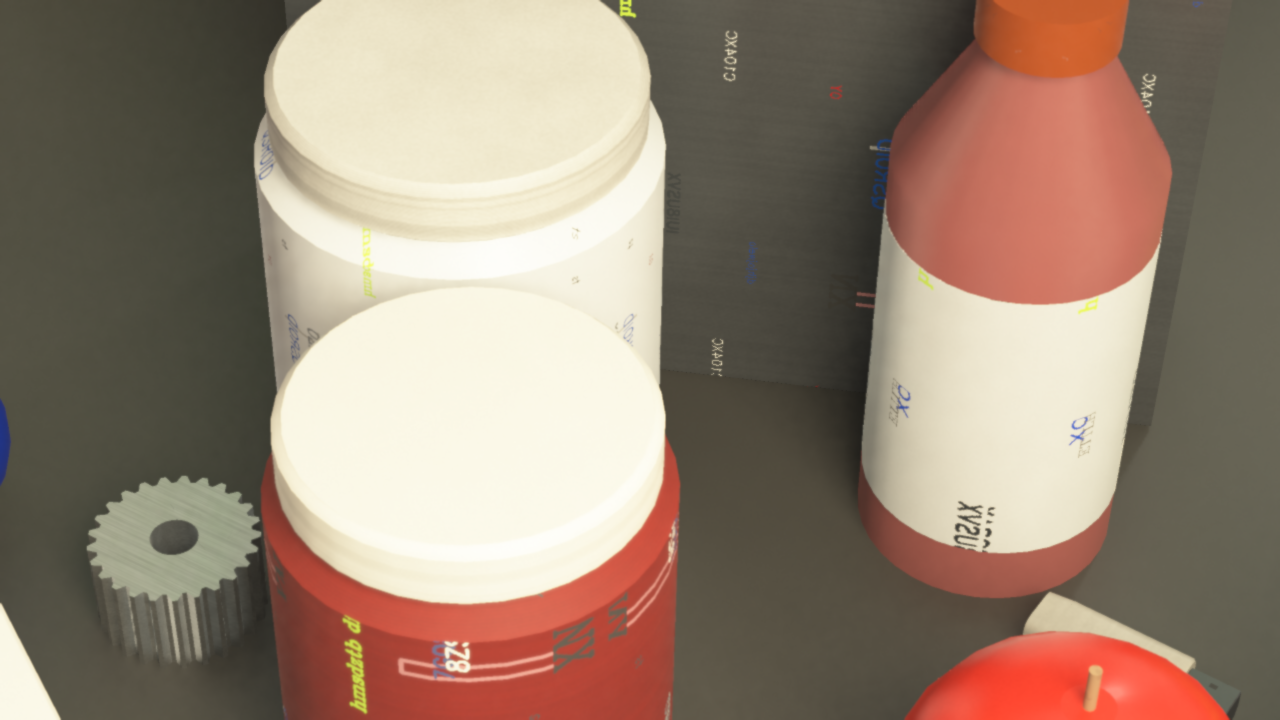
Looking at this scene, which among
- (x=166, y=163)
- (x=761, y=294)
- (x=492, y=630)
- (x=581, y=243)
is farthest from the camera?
(x=166, y=163)

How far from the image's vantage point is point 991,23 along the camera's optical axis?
558 mm

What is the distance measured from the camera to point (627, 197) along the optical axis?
1.891 feet

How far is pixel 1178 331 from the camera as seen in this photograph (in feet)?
2.32

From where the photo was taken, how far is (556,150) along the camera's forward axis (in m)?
0.56

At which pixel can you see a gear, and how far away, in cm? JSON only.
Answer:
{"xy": [178, 571], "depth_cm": 61.2}

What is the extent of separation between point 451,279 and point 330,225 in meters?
0.03

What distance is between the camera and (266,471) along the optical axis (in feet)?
1.77

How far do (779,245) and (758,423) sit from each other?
47 mm

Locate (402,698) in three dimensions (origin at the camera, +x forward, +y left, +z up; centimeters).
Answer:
(52.3, 4.4, -6.3)

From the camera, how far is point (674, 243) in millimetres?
665

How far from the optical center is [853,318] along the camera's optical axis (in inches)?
26.47

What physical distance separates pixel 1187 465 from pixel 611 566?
20.5 cm

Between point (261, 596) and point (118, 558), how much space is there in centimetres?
3.3

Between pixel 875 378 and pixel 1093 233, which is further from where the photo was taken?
pixel 875 378

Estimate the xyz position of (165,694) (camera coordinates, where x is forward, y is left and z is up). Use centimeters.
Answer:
(61.5, 10.4, -7.3)

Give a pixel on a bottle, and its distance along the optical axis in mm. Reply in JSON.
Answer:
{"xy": [1011, 303], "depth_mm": 580}

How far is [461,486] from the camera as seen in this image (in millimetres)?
511

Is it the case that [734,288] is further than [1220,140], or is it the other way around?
[1220,140]
